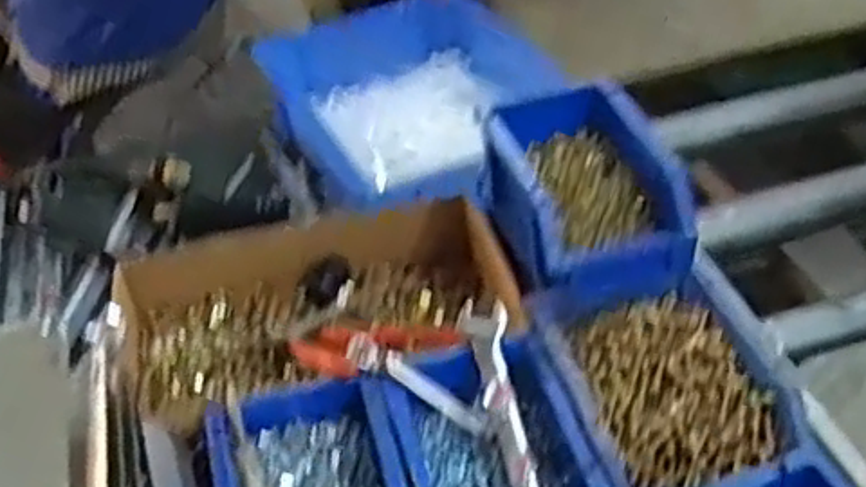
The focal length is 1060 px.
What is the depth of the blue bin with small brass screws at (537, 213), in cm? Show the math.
Edges: (580, 85), (580, 298)
Actual size ≈ 14.2 cm
Apparent size = 298 - 85 = 213 px
Distance from the camera = focal length · actual size / apparent size = 1060 · 14.2 / 213 = 70.7 cm
